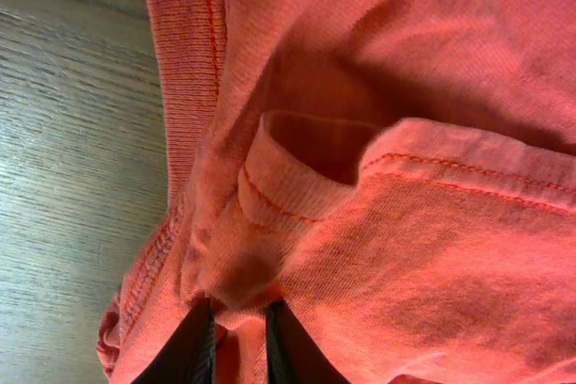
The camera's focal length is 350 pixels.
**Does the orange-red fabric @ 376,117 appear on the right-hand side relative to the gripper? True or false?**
True.

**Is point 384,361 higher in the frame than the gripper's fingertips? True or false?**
False.

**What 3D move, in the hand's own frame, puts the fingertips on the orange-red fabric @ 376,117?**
38 mm right, 49 mm up, 24 mm forward.

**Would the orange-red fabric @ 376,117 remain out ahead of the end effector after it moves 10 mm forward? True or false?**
True.

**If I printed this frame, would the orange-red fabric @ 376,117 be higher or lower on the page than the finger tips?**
Higher.

